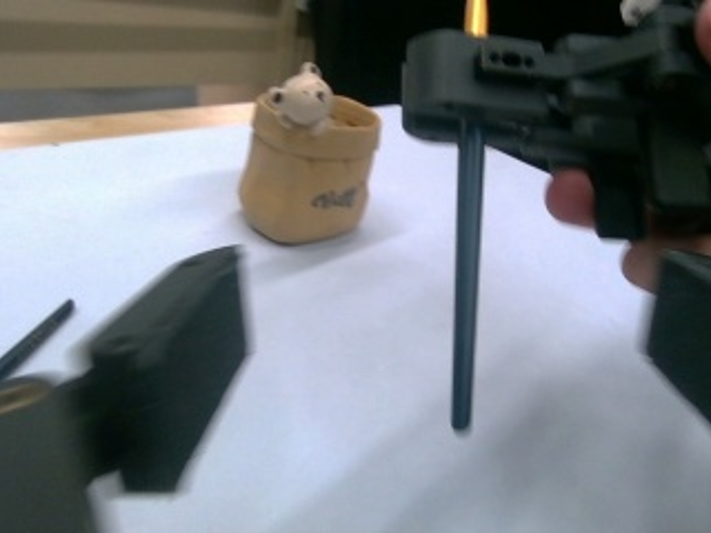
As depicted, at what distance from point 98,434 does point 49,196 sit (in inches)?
11.48

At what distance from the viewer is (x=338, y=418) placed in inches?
8.13

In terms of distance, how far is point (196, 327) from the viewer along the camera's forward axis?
7.8cm

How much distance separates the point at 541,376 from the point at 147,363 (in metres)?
0.225

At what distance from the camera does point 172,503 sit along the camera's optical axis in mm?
168

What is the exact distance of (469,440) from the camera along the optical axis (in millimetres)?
207

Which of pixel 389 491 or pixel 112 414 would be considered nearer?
pixel 112 414

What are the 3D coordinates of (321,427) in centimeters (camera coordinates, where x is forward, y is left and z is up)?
(20.1, 1.4, -6.7)

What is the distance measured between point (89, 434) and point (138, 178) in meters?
0.314

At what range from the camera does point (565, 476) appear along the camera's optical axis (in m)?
0.199

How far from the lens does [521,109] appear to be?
0.425 ft

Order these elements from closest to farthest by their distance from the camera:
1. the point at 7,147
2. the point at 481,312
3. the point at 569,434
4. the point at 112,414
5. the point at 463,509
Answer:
the point at 112,414, the point at 463,509, the point at 569,434, the point at 481,312, the point at 7,147

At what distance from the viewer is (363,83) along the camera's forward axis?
138.4 cm

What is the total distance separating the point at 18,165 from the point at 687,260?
382mm

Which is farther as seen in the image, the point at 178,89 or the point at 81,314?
the point at 178,89

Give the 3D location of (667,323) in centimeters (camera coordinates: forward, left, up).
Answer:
(8.6, -5.9, -1.1)

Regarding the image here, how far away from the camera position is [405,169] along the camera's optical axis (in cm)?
44.6

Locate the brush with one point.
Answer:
(467,276)
